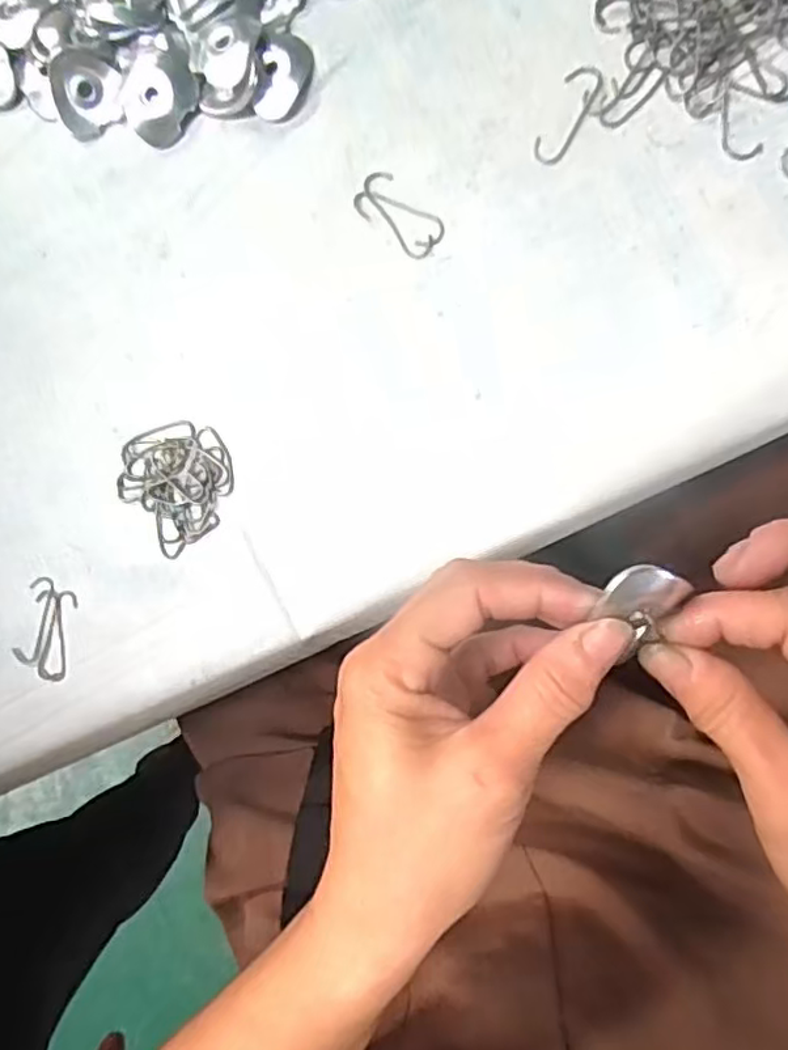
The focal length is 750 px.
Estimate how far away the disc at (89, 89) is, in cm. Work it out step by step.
Opposite edges: (83, 46), (83, 142)
Actual size ~ 4.5 cm
Apparent size = 142 - 46 = 96 px
Distance = focal length * actual size / apparent size = 750 * 4.5 / 96 = 35.2 cm
